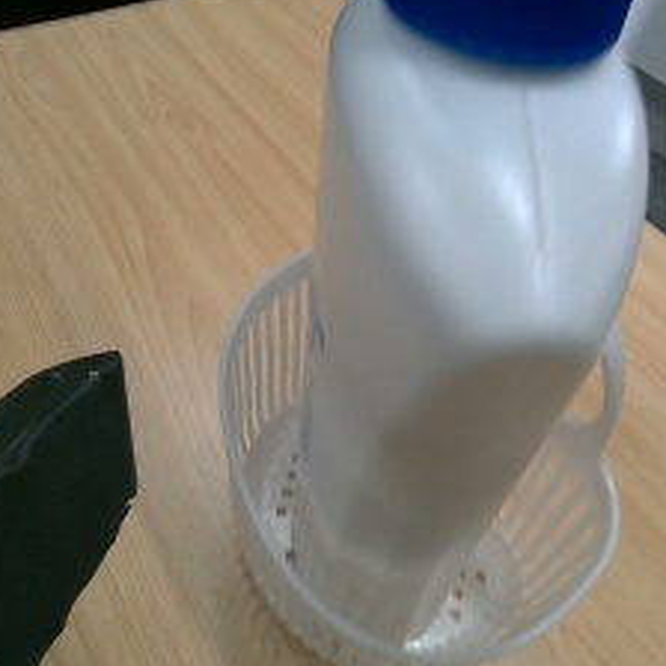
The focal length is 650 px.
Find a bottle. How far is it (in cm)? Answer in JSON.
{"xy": [483, 170], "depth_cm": 8.4}
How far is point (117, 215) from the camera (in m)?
0.358
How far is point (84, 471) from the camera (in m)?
0.078
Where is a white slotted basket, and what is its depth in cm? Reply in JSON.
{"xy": [548, 545], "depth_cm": 20.3}
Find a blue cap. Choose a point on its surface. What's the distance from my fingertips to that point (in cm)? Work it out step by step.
Where the fingertips would meet: pixel (421, 376), depth ≈ 11.2 cm
Blue cap: pixel (512, 22), depth ≈ 8.2 cm
Ahead = object depth - fingertip depth = 8.2 - 11.2 = -3.0 cm
Right of the fingertips ≈ 0.9 cm
Down from the fingertips ≈ -4.7 cm
Total distance = √(ahead² + right² + down²) = √((-3.0)² + 0.9² + (-4.7)²) = 5.6 cm
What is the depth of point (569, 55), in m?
0.086
